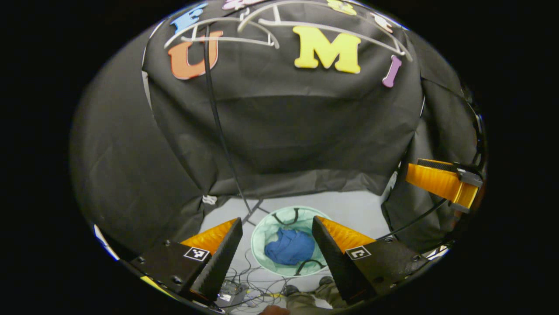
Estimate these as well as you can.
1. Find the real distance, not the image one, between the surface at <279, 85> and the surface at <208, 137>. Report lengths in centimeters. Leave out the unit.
48.8
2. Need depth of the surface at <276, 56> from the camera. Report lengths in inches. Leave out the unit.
16.9
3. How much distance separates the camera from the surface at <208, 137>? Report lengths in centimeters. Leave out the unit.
70.5
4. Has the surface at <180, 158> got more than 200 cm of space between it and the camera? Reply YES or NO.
NO.
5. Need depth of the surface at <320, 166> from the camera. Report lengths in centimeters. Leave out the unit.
89.5
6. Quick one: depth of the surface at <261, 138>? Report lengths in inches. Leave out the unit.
27.9
